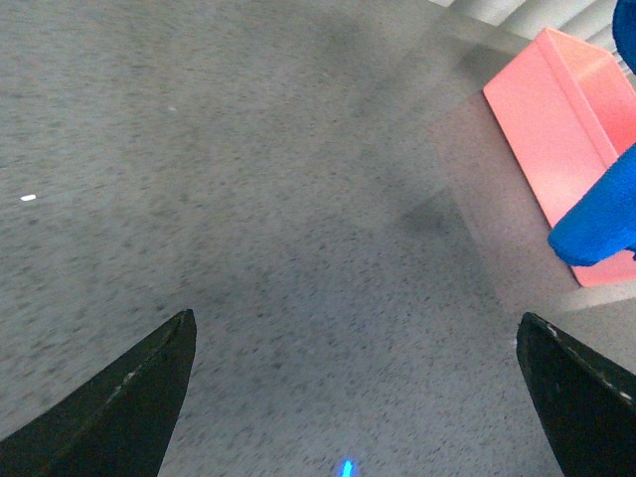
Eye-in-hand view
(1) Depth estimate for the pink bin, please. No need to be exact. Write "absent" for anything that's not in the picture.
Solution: About 449 mm.
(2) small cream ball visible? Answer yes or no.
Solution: No.
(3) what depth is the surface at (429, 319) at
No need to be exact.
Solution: About 318 mm.
